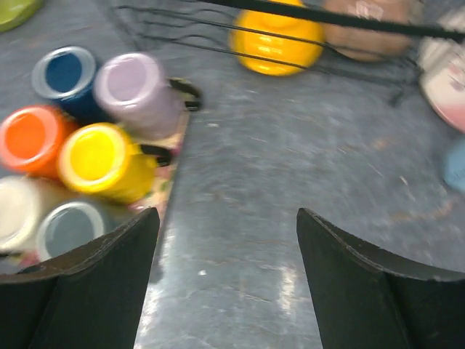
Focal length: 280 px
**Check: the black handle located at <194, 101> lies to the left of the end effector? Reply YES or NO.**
YES

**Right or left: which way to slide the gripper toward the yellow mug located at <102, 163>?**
left

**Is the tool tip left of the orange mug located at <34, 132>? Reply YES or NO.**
NO

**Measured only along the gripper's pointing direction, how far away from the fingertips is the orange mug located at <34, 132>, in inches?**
about 7 in

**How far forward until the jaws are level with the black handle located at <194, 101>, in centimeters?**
about 25 cm

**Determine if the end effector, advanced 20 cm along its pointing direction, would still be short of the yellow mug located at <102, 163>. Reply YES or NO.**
NO

